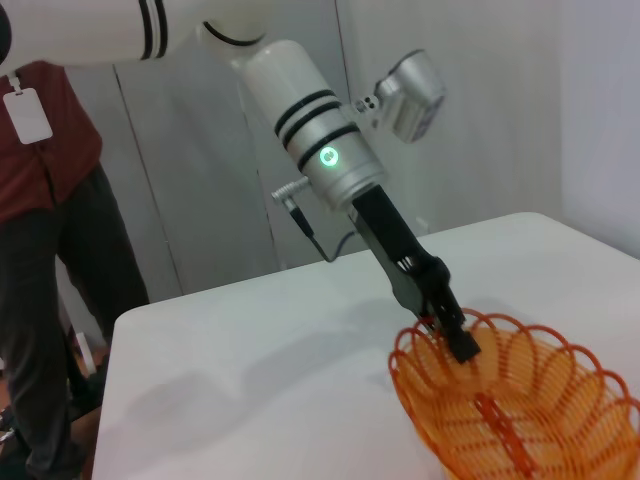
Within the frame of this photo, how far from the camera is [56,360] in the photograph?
1.354 meters

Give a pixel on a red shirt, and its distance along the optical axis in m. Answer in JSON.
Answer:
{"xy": [50, 200], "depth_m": 1.246}

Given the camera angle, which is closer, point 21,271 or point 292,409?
point 292,409

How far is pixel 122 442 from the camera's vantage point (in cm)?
53.3

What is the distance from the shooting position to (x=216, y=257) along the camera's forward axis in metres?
2.168

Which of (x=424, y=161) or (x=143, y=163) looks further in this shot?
(x=143, y=163)

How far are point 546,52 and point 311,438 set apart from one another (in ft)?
2.084

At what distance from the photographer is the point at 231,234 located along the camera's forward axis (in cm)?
214.2

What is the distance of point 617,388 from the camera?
512 millimetres

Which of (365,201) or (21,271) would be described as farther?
(21,271)

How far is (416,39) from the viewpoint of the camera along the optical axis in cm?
133.5

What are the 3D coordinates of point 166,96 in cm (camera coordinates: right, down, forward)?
(-50.8, -46.1, 193.0)

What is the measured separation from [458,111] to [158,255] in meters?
1.301

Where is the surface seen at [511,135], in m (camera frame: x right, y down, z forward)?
(0.302, -0.174, 0.996)

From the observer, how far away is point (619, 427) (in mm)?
418

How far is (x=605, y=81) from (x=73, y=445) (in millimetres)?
1371

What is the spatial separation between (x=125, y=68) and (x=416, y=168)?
3.245 ft

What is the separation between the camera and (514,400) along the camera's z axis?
46.9cm
